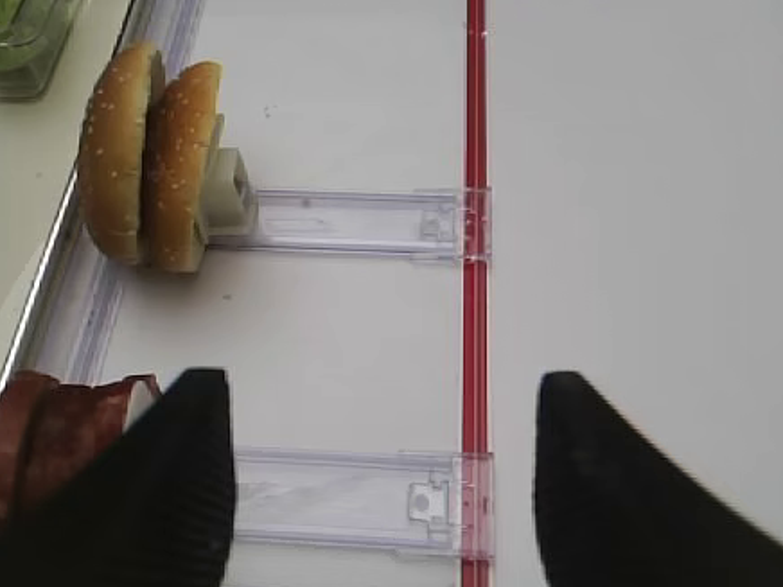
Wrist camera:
(1) how much up/down does the arm need to go, in the tool frame, to face the meat patties near (60, 444) straight on
Solution: 11.0 centimetres down
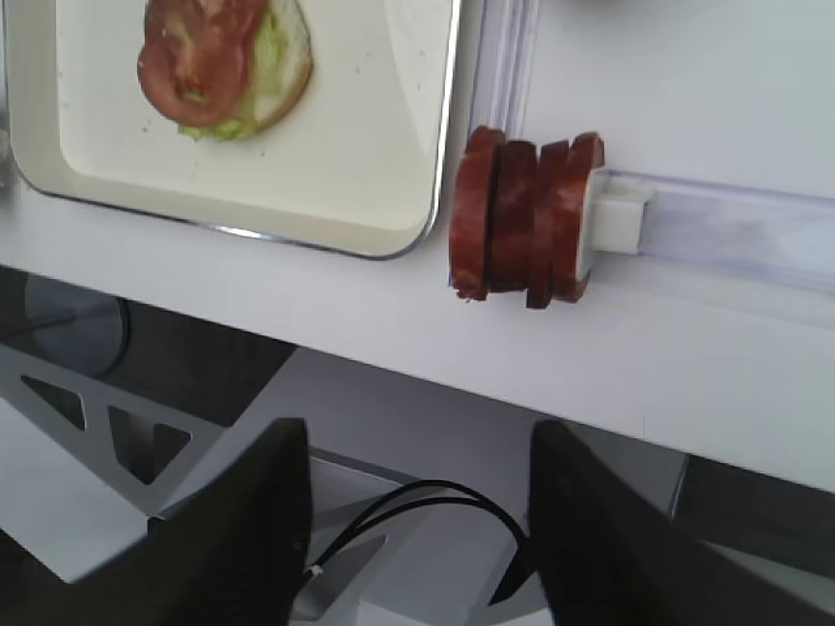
(2) how much up/down does the arm need to go, in the tool frame, to face the meat patties near (527, 217) straight on
Solution: 1.7 centimetres up
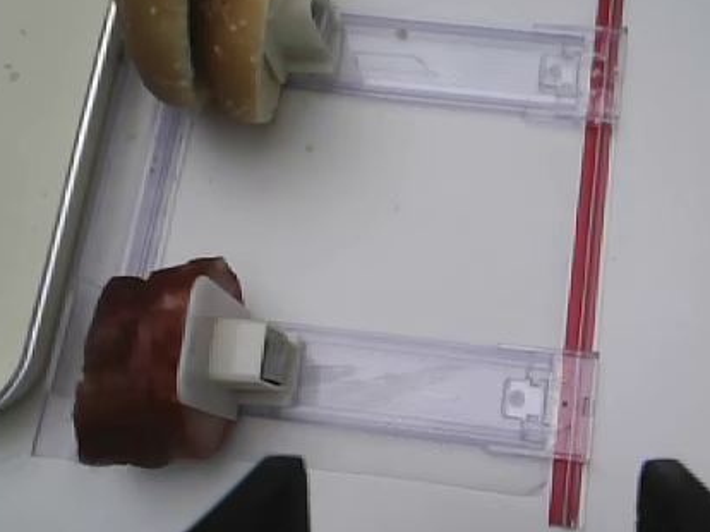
(3) how much up/down does the arm need to go, in the tool frame, to face the bun halves near (203, 0) straight on
Solution: 6.2 centimetres up
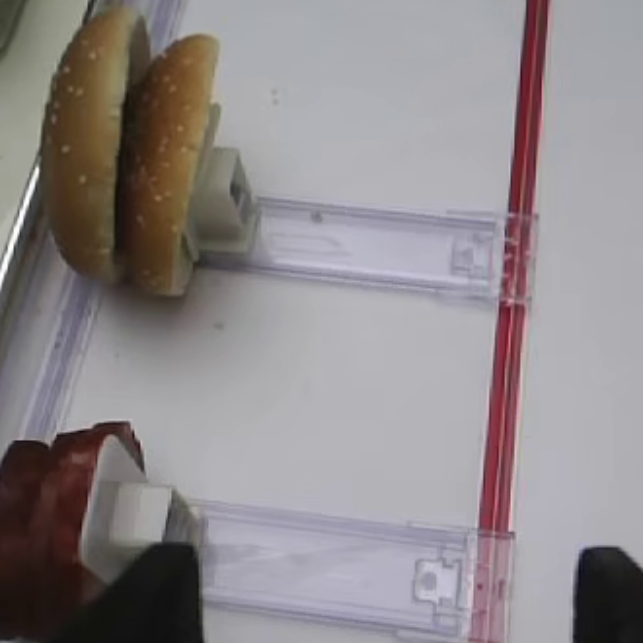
(4) how much up/down does the arm need to go, in the tool frame, to face the bun halves near (131, 133) straight on
Solution: 2.7 centimetres up
